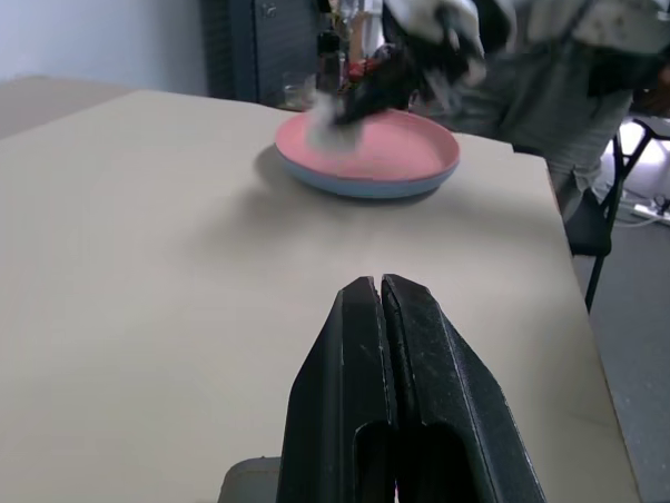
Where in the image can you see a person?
[560, 49]

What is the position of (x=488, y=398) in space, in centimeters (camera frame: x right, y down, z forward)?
(2.2, 2.2, 6.4)

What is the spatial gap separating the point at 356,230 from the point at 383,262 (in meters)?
0.044

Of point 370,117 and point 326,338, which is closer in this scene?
point 326,338

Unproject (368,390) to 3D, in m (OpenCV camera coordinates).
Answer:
(0.005, 0.019, 0.061)

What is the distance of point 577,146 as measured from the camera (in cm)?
90.5

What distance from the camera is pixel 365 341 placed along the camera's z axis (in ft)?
0.229

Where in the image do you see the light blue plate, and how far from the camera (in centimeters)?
(358, 187), 37.6 centimeters

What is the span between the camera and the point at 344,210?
37.5 cm

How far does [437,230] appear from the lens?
0.357m

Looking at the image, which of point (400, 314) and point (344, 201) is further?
point (344, 201)

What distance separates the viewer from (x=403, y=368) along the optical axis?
2.57 inches

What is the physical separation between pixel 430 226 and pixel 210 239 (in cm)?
17.4

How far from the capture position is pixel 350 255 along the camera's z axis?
1.060 ft

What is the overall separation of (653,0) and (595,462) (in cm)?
30.5

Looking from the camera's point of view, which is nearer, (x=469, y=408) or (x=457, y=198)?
(x=469, y=408)

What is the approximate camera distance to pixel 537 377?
240mm

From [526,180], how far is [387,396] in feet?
1.453

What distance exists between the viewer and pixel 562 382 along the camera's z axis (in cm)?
23.8
